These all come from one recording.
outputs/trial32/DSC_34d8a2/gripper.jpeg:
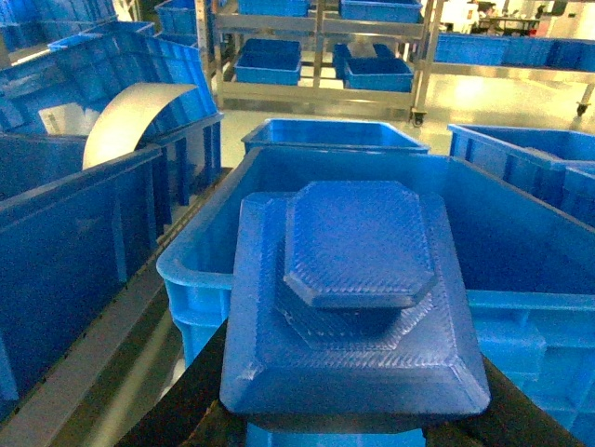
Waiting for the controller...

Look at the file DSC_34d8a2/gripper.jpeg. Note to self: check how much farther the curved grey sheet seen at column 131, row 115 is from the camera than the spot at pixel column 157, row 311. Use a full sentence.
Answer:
From the viewpoint, the curved grey sheet seen at column 131, row 115 is farther than the spot at pixel column 157, row 311 by approximately 86 mm.
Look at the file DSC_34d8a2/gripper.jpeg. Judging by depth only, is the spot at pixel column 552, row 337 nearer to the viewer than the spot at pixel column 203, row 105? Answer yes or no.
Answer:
Yes.
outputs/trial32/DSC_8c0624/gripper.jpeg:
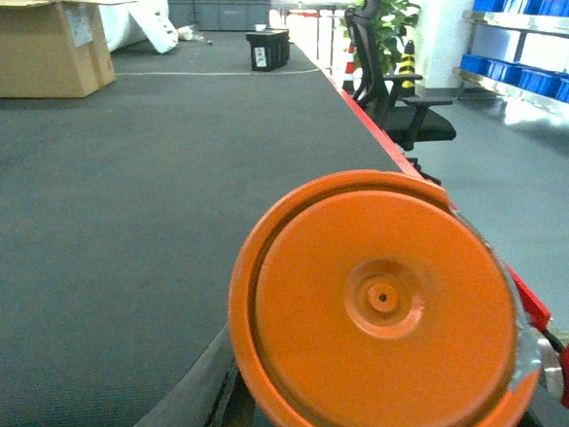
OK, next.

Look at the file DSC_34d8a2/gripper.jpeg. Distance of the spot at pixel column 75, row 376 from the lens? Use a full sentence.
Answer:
The range from the camera to the spot at pixel column 75, row 376 is 320 mm.
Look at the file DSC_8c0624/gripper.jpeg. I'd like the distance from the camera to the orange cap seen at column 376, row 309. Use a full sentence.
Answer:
The orange cap seen at column 376, row 309 is at a depth of 64 mm.
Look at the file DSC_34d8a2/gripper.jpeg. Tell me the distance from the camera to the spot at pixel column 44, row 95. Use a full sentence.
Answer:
The distance between the camera and the spot at pixel column 44, row 95 comes out to 570 mm.
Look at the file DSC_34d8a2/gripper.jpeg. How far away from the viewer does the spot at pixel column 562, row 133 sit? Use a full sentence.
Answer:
From the look of it, the spot at pixel column 562, row 133 is 993 mm from the camera.
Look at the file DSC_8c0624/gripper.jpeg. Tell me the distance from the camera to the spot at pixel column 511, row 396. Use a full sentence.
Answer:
The spot at pixel column 511, row 396 appears at a camera distance of 60 mm.
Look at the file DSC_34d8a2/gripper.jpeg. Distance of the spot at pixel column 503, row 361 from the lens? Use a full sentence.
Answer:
Relative to the camera, the spot at pixel column 503, row 361 sits at a depth of 194 mm.
